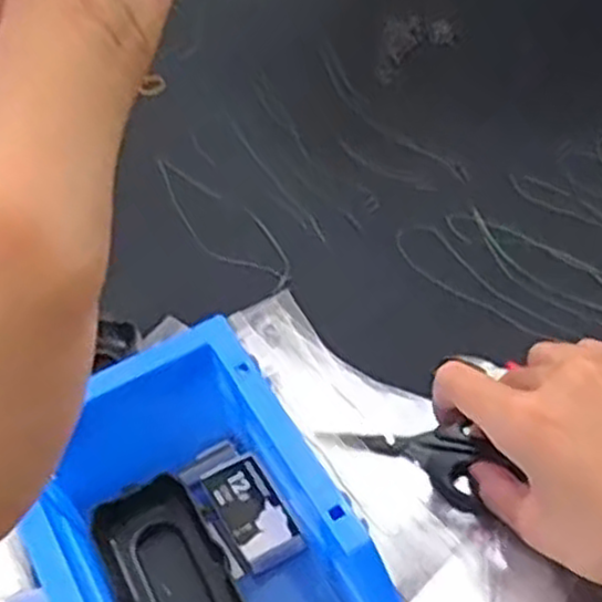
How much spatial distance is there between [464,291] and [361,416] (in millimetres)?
113

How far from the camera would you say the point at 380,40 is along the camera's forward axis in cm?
70.5

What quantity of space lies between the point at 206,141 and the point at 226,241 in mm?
102

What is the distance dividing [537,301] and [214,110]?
29.4cm

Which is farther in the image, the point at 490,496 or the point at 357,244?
the point at 357,244

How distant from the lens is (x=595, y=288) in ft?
1.657

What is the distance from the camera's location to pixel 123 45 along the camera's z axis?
12.5 cm

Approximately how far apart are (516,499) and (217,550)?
148 mm

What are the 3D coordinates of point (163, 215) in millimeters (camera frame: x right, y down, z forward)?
(-93, -55, 595)

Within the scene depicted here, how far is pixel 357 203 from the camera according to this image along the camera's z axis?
22.50 inches

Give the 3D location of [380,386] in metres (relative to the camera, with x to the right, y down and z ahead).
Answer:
(0.046, 0.050, 0.471)

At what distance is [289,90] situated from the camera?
0.670 meters

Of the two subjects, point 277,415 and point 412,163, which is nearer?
point 277,415

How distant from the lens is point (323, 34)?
0.712m

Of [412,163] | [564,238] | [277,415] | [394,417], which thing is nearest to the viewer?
[277,415]

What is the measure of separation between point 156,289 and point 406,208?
172 millimetres

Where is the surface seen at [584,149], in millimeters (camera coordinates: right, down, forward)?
(194, -100, 582)

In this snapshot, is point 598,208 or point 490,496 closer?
point 490,496

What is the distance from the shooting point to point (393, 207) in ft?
1.849

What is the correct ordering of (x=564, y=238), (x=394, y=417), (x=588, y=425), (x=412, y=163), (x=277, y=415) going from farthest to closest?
1. (x=412, y=163)
2. (x=564, y=238)
3. (x=394, y=417)
4. (x=277, y=415)
5. (x=588, y=425)

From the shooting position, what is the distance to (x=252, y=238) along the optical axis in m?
0.568

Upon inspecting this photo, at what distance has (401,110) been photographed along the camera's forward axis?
0.646 metres

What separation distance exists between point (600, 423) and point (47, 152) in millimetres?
268
